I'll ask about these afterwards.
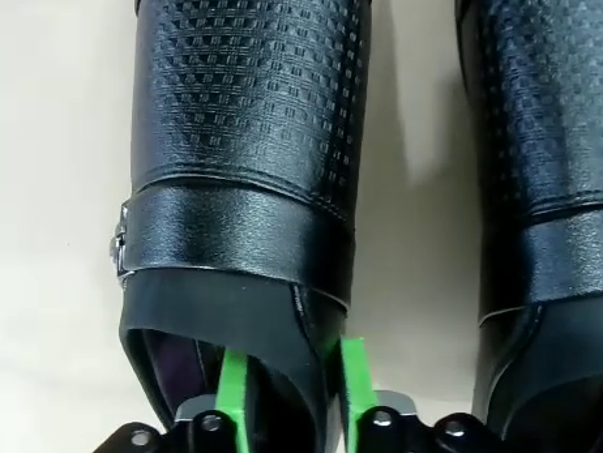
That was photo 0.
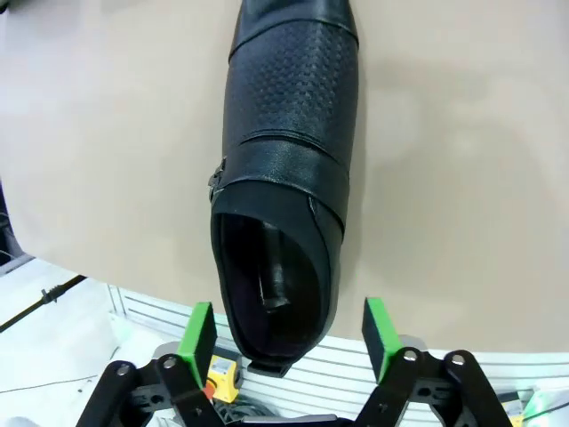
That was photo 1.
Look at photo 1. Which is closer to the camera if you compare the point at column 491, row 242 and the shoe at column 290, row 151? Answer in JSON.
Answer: {"value": "shoe at column 290, row 151"}
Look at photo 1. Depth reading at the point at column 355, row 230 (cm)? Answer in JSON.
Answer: {"value_cm": 23.4}
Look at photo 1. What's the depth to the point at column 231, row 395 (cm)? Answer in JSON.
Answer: {"value_cm": 49.2}
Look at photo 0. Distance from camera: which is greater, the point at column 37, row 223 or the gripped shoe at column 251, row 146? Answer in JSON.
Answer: {"value": "point at column 37, row 223"}
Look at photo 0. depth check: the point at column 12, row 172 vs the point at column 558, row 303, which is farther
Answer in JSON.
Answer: {"value": "point at column 12, row 172"}
